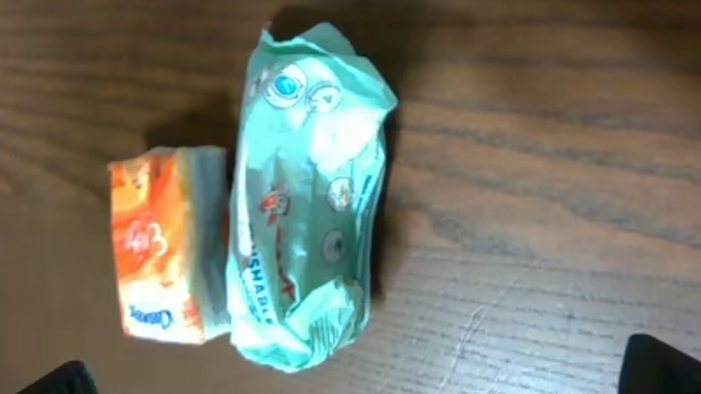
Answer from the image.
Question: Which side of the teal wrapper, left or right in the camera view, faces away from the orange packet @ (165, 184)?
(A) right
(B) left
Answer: A

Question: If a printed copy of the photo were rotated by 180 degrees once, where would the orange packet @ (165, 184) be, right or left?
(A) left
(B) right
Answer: B

